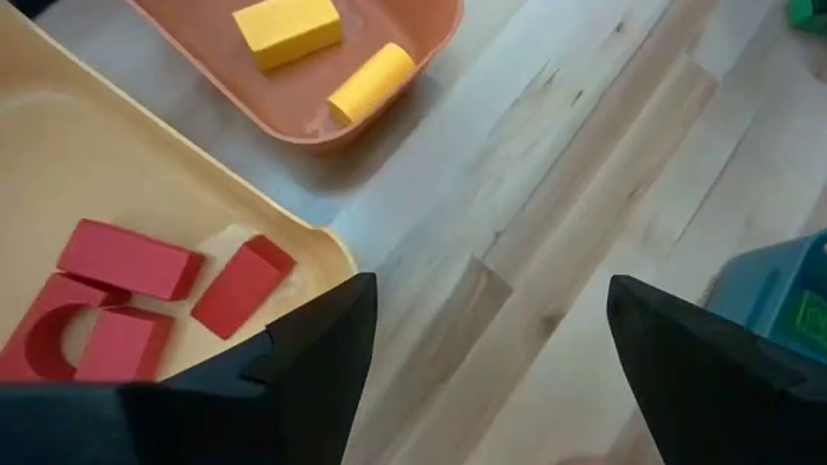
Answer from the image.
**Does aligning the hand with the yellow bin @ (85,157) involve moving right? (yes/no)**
no

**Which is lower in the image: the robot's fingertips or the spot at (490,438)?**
the spot at (490,438)

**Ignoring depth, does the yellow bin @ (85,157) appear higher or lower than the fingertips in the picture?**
higher

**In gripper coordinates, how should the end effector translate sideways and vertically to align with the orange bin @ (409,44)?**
4.4cm to the left, 6.1cm up

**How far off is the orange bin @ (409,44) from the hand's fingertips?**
about 26.8cm

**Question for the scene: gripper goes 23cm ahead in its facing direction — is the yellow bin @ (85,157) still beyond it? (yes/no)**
no

